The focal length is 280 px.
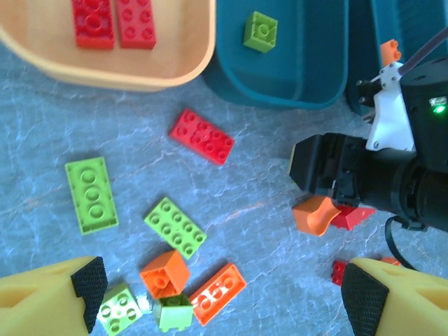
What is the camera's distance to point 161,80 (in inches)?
8.58

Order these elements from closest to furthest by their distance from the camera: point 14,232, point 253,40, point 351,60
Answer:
point 14,232 → point 253,40 → point 351,60

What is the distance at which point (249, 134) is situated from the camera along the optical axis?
33.0 centimetres

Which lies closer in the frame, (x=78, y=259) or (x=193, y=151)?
(x=78, y=259)

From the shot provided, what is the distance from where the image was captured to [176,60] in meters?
0.288

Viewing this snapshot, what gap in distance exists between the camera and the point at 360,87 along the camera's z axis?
0.273m

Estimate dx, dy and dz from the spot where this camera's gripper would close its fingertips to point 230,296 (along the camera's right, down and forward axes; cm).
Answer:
(1.0, 10.6, 20.7)

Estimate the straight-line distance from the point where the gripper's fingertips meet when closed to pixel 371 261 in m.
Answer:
0.047

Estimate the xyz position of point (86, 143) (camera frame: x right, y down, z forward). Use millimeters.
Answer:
(-124, -24, 254)

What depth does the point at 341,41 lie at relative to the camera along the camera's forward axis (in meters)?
0.321

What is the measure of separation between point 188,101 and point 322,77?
164 millimetres

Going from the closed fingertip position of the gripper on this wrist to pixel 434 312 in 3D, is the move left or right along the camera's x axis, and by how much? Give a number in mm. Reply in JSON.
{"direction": "right", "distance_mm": 45}

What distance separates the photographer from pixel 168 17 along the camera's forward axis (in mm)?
284

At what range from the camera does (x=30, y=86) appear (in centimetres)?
23.6

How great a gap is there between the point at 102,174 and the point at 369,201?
244 mm

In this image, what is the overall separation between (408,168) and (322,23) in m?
0.221

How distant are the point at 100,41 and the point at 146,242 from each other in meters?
0.191

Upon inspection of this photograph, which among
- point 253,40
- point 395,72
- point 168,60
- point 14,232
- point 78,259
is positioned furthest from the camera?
point 253,40

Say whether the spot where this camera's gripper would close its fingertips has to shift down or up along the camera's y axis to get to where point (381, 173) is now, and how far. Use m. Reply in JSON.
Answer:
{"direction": "up", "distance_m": 0.030}

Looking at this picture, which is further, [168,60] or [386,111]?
[168,60]

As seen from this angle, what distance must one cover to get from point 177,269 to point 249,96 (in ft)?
0.591

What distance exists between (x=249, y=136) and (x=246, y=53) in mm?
100

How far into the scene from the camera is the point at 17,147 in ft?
0.758

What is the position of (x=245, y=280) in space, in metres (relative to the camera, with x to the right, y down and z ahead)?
(0.029, 0.132, 0.324)

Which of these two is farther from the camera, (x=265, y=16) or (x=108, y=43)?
(x=265, y=16)

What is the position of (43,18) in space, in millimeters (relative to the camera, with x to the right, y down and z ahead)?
(-155, -130, 237)

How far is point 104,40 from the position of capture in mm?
239
